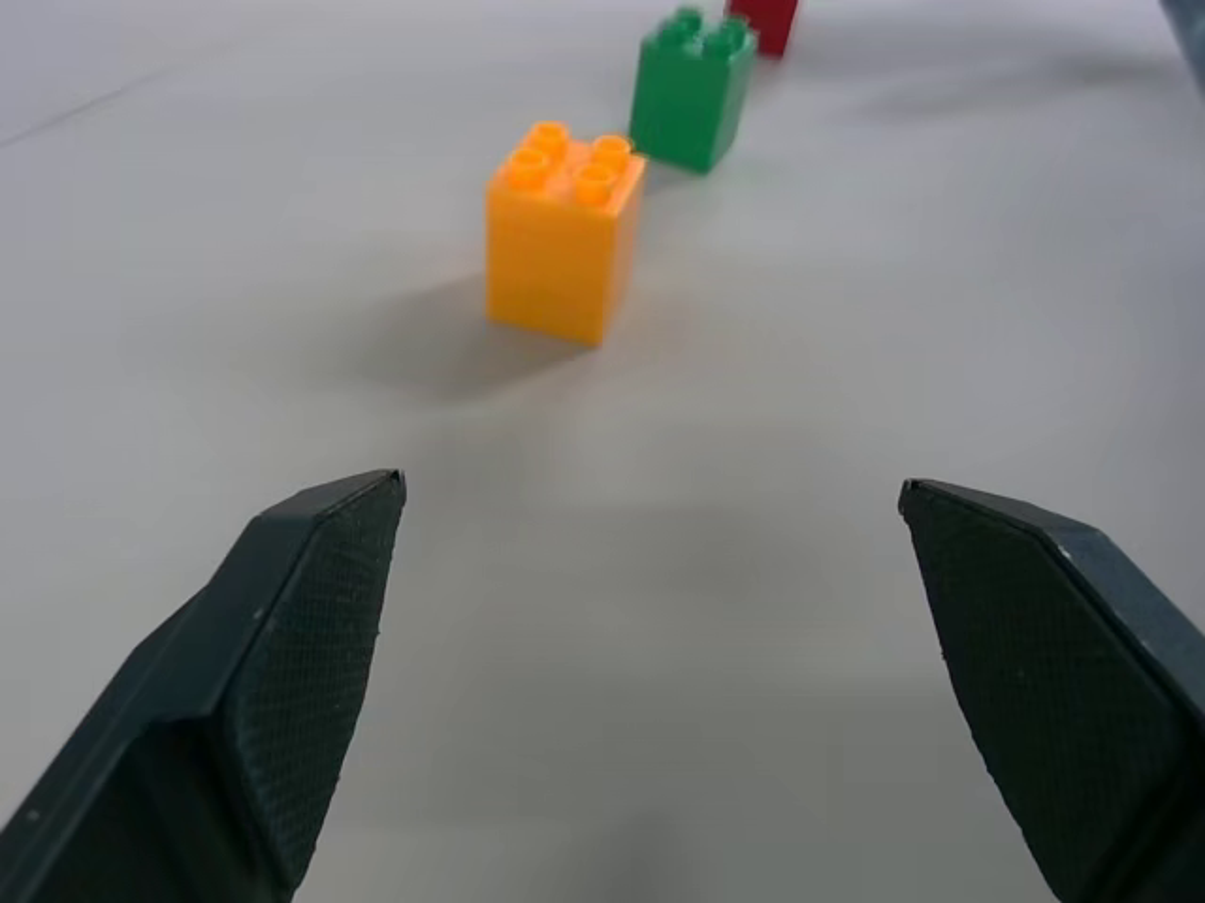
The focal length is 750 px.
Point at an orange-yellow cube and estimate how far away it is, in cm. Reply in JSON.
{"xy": [562, 202], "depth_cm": 16.8}
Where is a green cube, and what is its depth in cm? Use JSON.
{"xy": [691, 76], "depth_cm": 23.4}
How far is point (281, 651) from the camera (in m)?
0.06
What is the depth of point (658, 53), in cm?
23.5
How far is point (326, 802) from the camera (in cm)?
7.3
